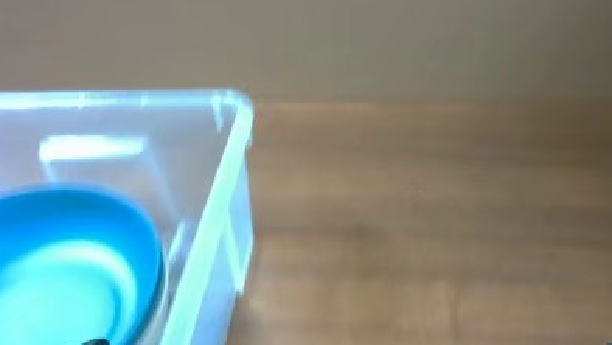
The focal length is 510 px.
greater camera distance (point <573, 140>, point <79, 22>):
point <79, 22>
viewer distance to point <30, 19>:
63.5 centimeters
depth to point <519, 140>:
54.1 centimeters
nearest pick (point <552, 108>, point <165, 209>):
point <165, 209>
